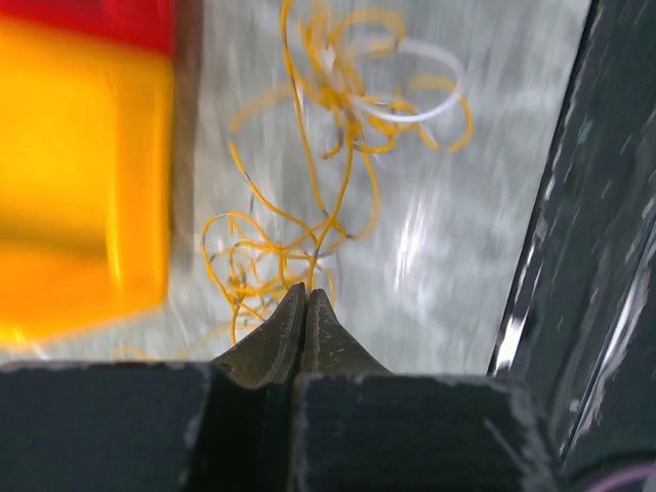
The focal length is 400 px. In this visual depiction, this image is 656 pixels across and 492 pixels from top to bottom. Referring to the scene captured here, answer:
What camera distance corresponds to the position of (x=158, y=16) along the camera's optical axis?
0.166 meters

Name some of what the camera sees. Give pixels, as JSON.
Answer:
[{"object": "yellow cable", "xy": [343, 123]}, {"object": "white strand", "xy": [416, 117]}]

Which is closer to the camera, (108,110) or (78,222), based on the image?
(108,110)

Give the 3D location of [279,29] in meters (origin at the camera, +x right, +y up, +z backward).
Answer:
(-0.023, 0.108, -0.197)

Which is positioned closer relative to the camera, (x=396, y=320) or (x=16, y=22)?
(x=16, y=22)

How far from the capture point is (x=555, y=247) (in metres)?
0.224

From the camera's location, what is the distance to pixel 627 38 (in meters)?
0.191

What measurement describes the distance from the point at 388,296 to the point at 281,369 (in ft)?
0.550

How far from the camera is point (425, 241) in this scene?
0.226 meters

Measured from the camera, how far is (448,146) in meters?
0.210

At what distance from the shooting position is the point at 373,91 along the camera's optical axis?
0.668 feet

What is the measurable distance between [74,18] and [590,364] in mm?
314

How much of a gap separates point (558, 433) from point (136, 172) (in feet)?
0.962

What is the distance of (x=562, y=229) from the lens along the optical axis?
0.723 feet

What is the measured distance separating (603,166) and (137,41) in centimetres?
23.2

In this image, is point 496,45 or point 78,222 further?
point 78,222

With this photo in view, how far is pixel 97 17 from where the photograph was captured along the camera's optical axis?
0.497 ft

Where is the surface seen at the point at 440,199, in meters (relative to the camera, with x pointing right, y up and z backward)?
(0.062, 0.027, -0.219)
